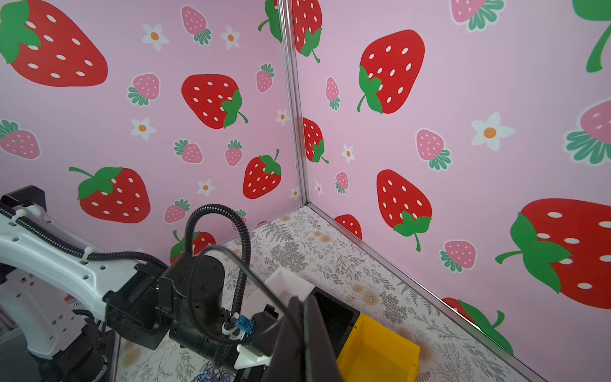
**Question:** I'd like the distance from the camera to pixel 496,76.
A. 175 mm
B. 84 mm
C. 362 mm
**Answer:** C.

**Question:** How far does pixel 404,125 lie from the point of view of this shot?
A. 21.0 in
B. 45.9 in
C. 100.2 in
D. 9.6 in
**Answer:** A.

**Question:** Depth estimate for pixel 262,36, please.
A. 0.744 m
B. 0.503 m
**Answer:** A.

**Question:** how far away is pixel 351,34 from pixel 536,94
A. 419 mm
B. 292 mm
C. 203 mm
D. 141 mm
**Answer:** A.

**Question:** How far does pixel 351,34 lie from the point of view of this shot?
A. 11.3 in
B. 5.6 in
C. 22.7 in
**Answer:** C.

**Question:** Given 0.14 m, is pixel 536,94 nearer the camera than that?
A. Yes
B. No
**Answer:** B.

